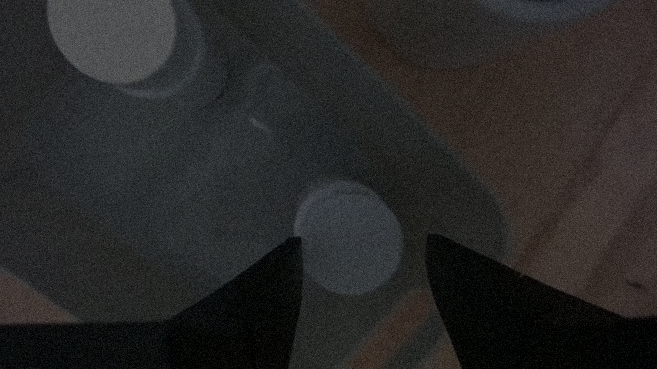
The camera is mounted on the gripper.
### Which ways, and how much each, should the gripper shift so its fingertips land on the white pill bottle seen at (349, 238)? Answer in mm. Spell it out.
left by four millimetres; up by one millimetre; forward by two millimetres

